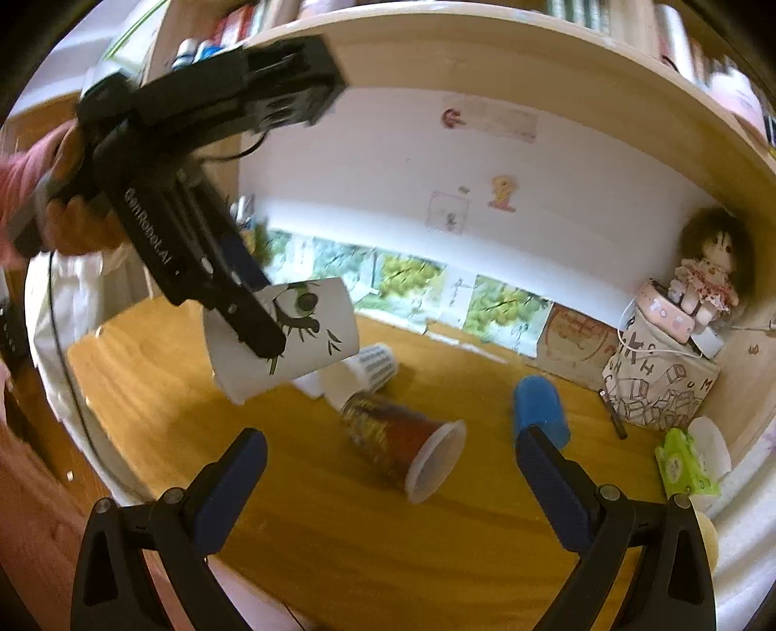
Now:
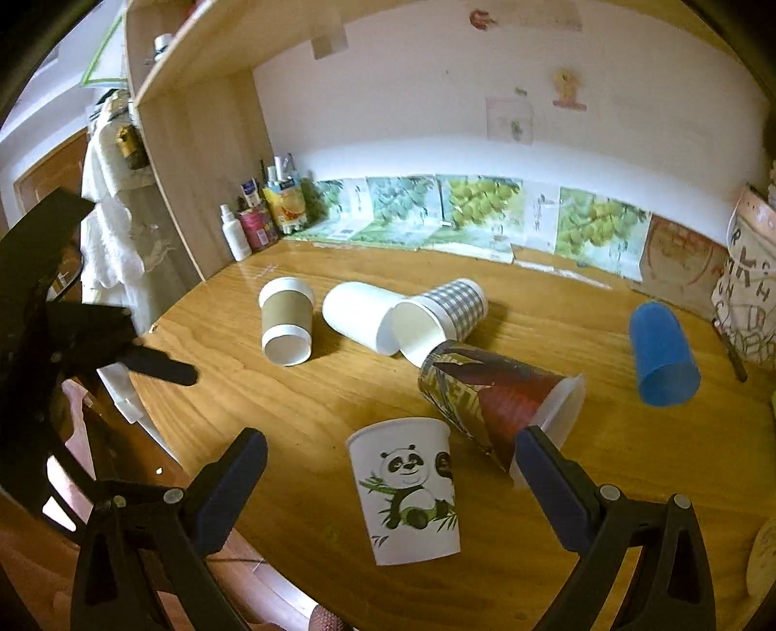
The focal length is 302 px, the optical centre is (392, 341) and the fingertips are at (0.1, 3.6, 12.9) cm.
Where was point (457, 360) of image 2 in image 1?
[369, 406]
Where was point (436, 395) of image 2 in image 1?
[352, 429]
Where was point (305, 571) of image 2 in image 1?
[243, 557]
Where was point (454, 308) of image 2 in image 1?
[370, 367]
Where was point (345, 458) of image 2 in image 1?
[275, 472]
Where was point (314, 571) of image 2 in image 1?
[250, 557]
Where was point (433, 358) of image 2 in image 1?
[352, 402]
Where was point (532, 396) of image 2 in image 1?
[420, 433]
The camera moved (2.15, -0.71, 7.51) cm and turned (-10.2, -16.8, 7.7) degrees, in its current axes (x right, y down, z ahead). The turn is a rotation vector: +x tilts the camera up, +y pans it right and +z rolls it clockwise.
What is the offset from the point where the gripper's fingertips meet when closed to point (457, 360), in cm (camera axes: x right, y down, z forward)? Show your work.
Match in image 1: (369, 406)
Lens distortion: too large to triangulate
Depth by eye ~ 21.2 cm
Right of the camera = (x - centre x) * depth / focal length = (457 - 392) * 21.2 / 302 = 4.6 cm
Down from the camera = (y - centre y) * depth / focal length = (360 - 341) * 21.2 / 302 = 1.3 cm
Offset = (right, down, depth) - fingertips = (4.6, 1.3, 21.2) - (0.1, 3.6, 12.9) = (4.5, -2.3, 8.3) cm
Would the fingertips close on that exact spot? no
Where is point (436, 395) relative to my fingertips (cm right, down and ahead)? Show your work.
Match in image 1: (352, 429)
Lens distortion: too large to triangulate
Depth by eye ~ 21.7 cm
Right of the camera = (x - centre x) * depth / focal length = (436 - 392) * 21.7 / 302 = 3.2 cm
Down from the camera = (y - centre y) * depth / focal length = (395 - 341) * 21.7 / 302 = 3.9 cm
Offset = (right, down, depth) - fingertips = (3.2, 3.9, 21.7) - (0.1, 3.6, 12.9) = (3.1, 0.3, 8.8) cm
Would the fingertips close on that exact spot? no
